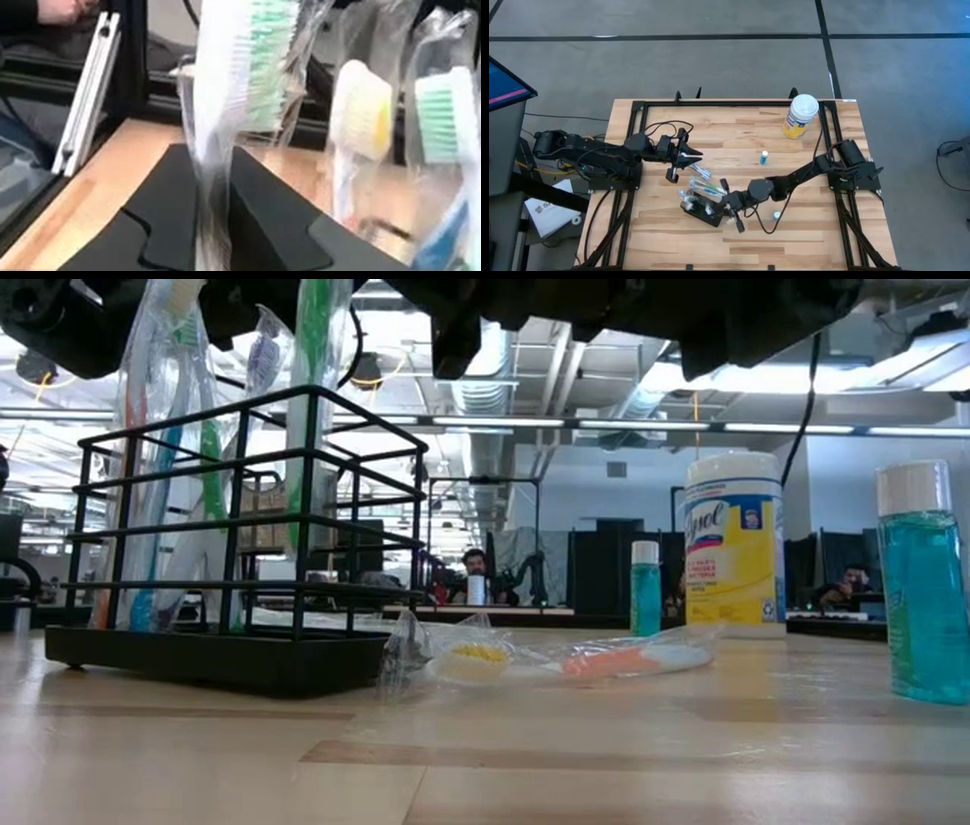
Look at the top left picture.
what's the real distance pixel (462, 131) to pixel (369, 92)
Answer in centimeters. 3.6 centimeters.
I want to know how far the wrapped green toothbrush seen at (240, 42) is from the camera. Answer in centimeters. 8.4 centimeters.
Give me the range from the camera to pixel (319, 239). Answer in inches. 2.8 inches.
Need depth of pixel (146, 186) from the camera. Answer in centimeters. 8.4 centimeters.
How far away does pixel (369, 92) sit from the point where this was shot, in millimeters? 168 millimeters.
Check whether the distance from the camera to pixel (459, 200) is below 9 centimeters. No.
